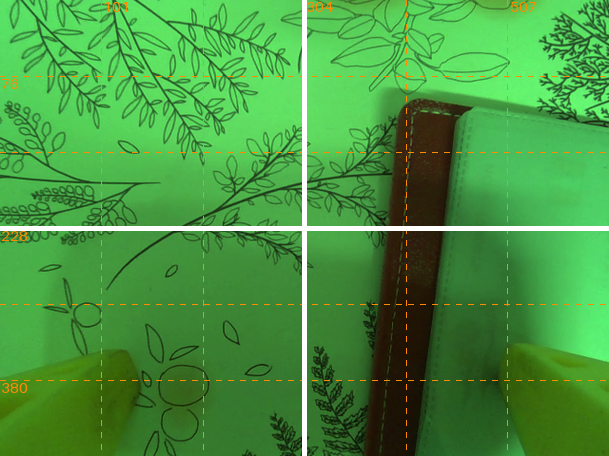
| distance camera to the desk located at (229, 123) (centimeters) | 10 |
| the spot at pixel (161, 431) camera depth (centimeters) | 9 |
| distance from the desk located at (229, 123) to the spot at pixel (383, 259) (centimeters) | 5 |
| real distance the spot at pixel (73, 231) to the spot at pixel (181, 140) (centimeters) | 4 |
